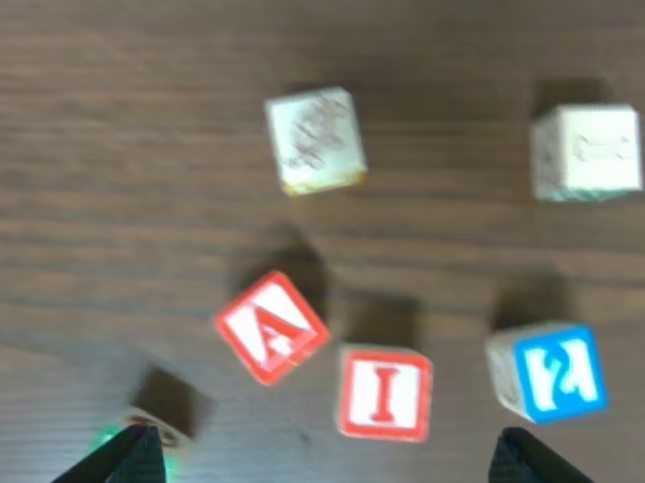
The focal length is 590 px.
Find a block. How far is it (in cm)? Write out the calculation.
Position in the image: (315, 139)
Endpoints: (273, 149), (358, 133)
Span in the image = √((358 - 273)² + (149 - 133)²) = 86 px
Actual span ≈ 3.1 cm
Depth = focal length · actual span / span in the image = 590 · 3.1 / 86 = 21.3 cm
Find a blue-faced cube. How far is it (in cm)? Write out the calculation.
Position in the image: (543, 354)
Endpoints: (494, 382), (598, 362)
Span in the image = √((598 - 494)² + (382 - 362)²) = 106 px
Actual span ≈ 3.9 cm
Depth = focal length · actual span / span in the image = 590 · 3.9 / 106 = 21.7 cm
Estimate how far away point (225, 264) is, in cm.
23.6
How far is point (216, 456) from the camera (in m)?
0.231
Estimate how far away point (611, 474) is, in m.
0.237
